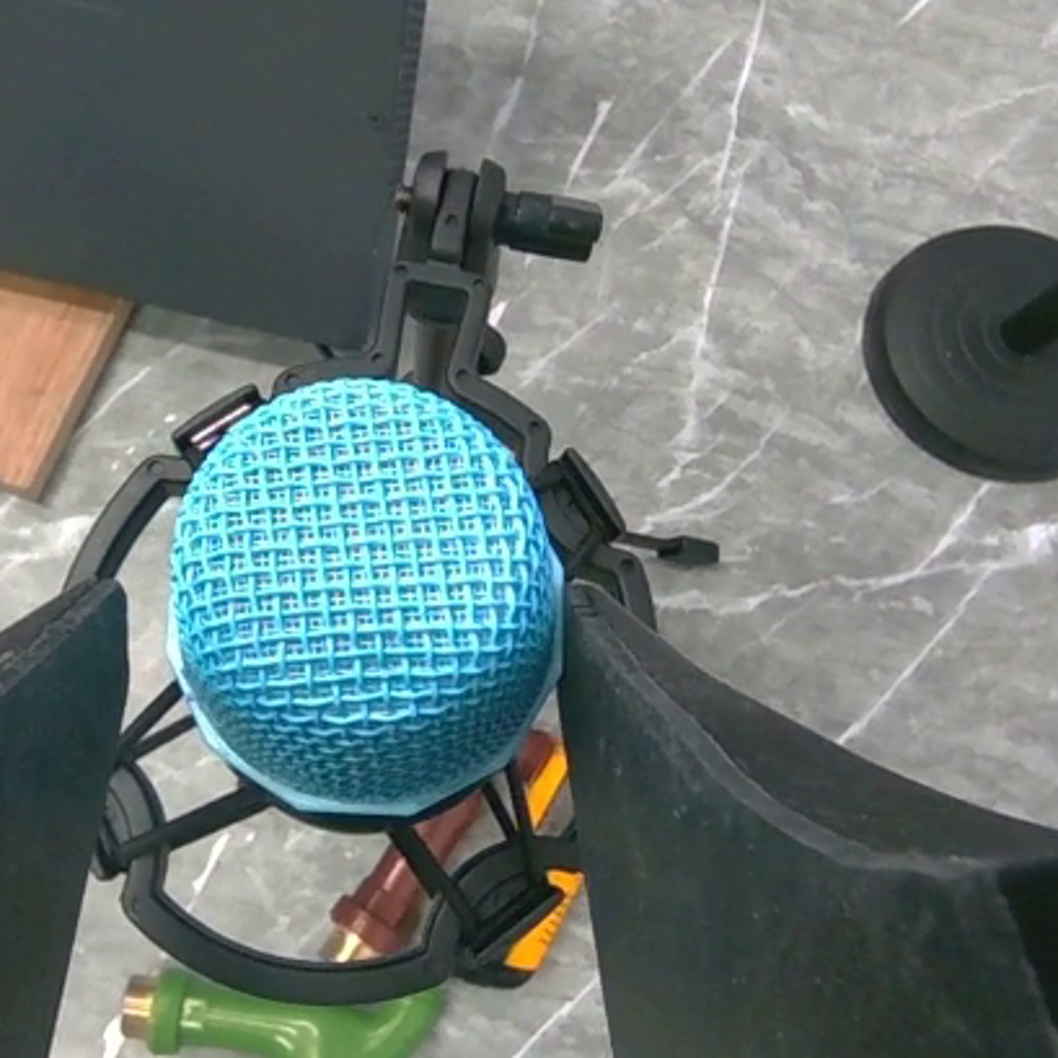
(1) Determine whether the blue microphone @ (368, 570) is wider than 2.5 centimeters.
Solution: Yes
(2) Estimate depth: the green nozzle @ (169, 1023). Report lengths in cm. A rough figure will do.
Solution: 37 centimeters
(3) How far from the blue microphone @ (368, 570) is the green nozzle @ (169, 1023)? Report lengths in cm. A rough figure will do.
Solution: 32 centimeters
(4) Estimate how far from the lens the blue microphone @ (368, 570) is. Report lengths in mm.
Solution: 116 millimeters
